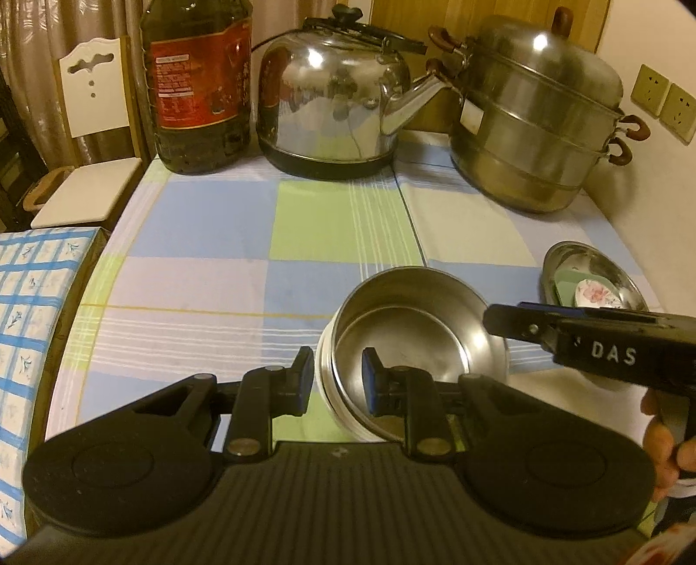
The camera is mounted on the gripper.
Tell me whether the point at (421,91) is closer to the camera than the point at (320,199).
Answer: Yes
Distance of the point at (534,212) from the lens in cm? Just the number.
Answer: 45.2
Distance from the point at (162,37) to the point at (519,381) in cm? Just the number.
Answer: 55.8
Tell me the depth offset from the point at (519,381) to the point at (524,217). (in cm) Just the number.
Answer: 17.4
how far away is the point at (292,307) from the camera in this shot
(in cm) Just the number.
Answer: 31.5
Tell me how far it is between the point at (320,199) and the point at (421,91). (in cm) Just the number.
Answer: 19.4
What's the length of the vector from the point at (524,217) to the point at (534,212) in cm? Just the number.
Answer: 2.3
